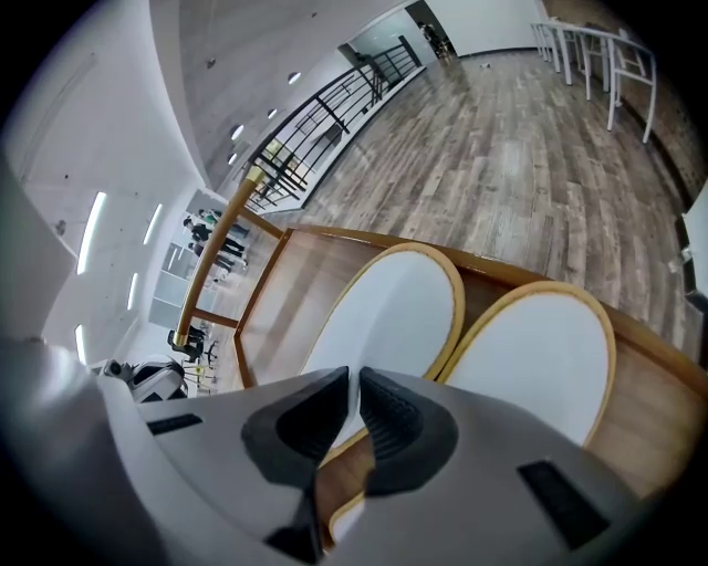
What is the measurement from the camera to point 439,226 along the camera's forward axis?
2.818 ft

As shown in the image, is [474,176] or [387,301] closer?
[387,301]

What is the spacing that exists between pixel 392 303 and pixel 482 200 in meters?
1.05

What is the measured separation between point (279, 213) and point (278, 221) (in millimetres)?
340

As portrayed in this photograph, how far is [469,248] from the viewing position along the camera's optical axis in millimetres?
718

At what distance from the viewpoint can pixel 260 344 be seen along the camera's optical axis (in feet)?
0.85

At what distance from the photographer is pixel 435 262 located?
0.11 m

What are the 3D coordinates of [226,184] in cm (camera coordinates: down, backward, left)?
(-394.9, -483.3, 476.8)

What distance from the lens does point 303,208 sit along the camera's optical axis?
2307 mm

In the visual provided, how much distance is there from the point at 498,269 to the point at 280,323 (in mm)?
263

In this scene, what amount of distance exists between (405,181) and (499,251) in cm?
90.5

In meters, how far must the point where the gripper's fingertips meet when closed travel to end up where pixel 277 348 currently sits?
0.16

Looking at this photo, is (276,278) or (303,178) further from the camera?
(303,178)

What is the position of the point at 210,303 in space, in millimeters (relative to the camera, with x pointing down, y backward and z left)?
(444, -4033, 4139)

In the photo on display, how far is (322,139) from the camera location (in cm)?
226.8

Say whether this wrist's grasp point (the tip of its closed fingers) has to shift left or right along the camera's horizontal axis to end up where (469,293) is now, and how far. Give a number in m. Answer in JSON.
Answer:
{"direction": "right", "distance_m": 0.089}

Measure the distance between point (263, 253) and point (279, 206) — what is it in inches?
37.35

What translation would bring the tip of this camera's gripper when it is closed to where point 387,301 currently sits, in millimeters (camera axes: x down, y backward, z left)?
(-43, -16, -33)

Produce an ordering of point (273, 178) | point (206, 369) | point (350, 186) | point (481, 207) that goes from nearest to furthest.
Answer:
point (481, 207)
point (350, 186)
point (273, 178)
point (206, 369)

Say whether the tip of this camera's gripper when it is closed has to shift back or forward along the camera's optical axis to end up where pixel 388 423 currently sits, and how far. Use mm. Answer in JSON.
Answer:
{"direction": "back", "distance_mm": 33}

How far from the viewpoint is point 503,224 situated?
2.059ft

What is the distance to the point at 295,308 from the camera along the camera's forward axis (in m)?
0.23

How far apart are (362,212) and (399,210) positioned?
0.37 meters

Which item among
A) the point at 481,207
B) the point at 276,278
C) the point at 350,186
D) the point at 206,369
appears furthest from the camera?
the point at 206,369

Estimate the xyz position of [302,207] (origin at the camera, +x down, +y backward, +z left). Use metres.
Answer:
(-1.198, -2.279, 0.735)

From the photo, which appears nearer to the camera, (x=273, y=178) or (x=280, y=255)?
(x=280, y=255)

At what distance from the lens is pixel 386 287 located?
0.412ft
